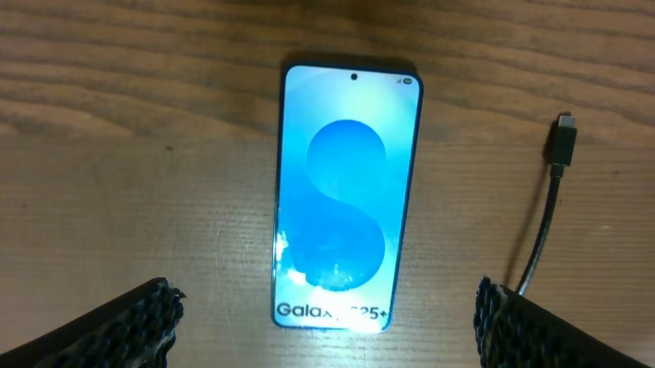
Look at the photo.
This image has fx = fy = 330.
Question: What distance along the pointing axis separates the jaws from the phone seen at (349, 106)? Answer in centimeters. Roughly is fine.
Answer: Roughly 11 centimetres

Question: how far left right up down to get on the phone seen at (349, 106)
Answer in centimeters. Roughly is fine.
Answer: 1 centimetre right, 3 centimetres up

